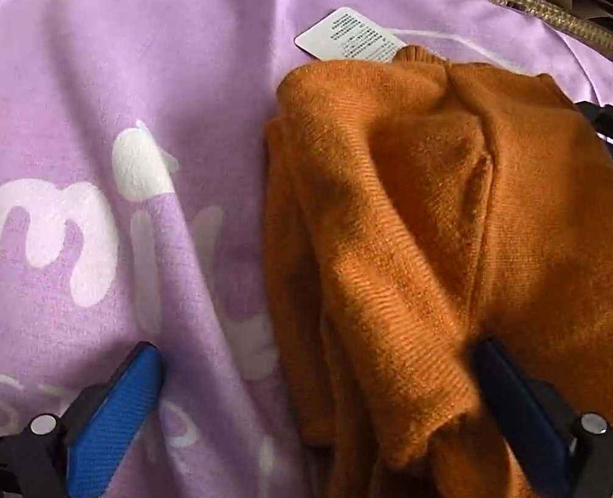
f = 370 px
The distance from the camera to the spot at (458,201) is 3.6 in.
The spot at (548,30) lies at roughly 8.7 in from the camera.
By my estimate, the spot at (465,308) is 3.5 in from the camera.
